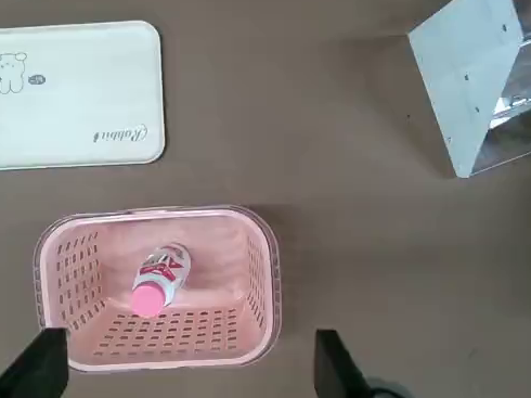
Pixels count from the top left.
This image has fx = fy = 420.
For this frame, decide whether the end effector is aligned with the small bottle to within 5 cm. no
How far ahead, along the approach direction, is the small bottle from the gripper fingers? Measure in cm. approximately 35.2 cm
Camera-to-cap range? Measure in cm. approximately 47.6 cm
